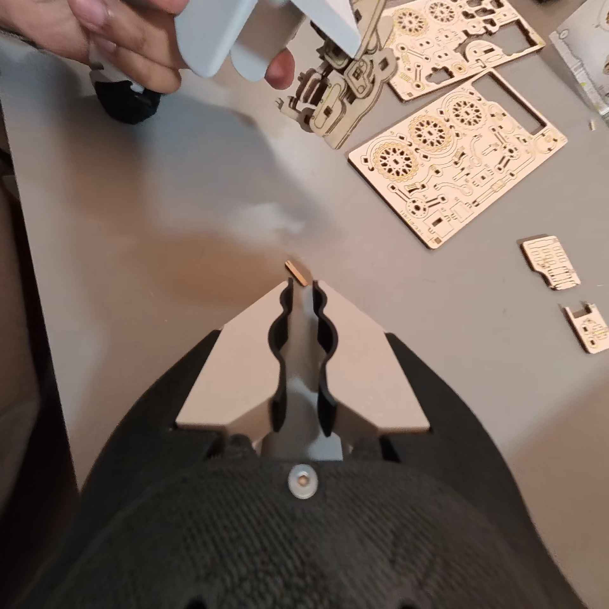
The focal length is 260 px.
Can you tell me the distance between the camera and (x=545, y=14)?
249 millimetres

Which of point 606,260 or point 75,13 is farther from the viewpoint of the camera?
point 606,260

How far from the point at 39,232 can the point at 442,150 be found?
27.2 centimetres

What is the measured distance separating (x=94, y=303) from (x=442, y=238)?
0.218m

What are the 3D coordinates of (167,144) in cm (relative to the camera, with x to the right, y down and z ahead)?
(-9.2, -10.8, 17.2)

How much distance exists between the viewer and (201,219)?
6.37 inches

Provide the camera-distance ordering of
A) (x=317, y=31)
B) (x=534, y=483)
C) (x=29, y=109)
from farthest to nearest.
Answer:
(x=29, y=109) > (x=534, y=483) > (x=317, y=31)

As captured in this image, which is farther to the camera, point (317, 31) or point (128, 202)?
point (128, 202)

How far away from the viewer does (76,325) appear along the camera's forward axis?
0.456 feet

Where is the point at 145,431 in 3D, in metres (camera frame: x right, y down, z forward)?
(-0.039, 0.031, 0.062)

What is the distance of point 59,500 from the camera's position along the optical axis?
126 millimetres

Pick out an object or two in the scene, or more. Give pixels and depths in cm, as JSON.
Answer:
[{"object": "sub-assembly", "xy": [339, 95], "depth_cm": 10.7}, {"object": "short wooden peg", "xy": [296, 272], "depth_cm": 15.8}]

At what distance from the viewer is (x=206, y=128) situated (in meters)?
0.178

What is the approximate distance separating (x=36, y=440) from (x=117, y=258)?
0.329ft

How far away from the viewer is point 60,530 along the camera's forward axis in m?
0.124

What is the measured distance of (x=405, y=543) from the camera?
4.2 centimetres

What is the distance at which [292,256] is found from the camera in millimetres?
162

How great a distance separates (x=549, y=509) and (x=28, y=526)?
0.266m
